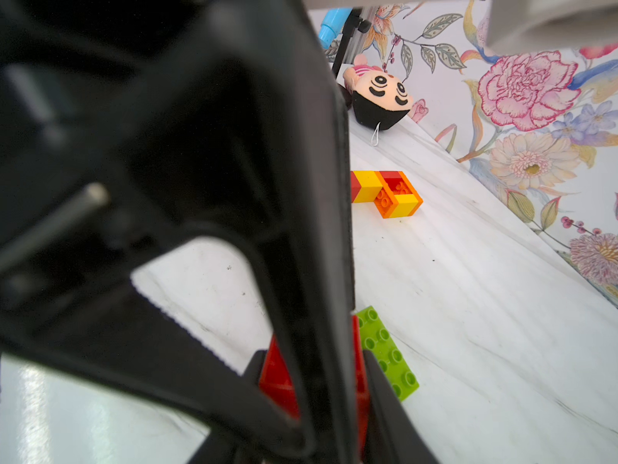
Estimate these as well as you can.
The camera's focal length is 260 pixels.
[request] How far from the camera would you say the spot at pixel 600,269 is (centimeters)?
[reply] 45.9 centimetres
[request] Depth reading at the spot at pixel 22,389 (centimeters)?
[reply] 17.8 centimetres
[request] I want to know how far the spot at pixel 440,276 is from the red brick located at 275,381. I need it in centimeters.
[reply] 32.9 centimetres
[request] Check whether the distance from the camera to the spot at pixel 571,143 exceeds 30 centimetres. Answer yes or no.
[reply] yes
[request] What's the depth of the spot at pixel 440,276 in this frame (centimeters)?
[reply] 35.3 centimetres
